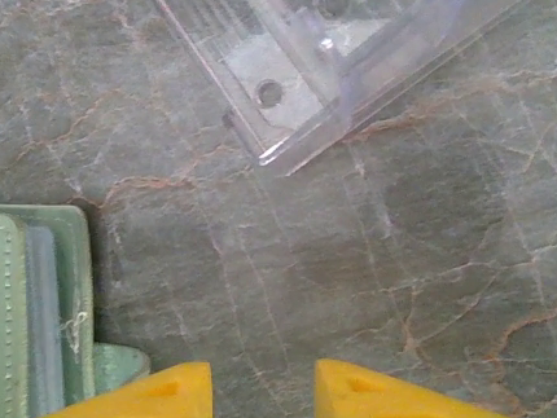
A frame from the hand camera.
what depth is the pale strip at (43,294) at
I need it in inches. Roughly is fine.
5
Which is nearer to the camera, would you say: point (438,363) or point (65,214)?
point (438,363)
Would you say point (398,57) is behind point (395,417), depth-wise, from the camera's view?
Yes
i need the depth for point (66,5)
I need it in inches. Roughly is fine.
6
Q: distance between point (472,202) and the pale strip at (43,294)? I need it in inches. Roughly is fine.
4
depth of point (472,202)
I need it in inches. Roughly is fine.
5
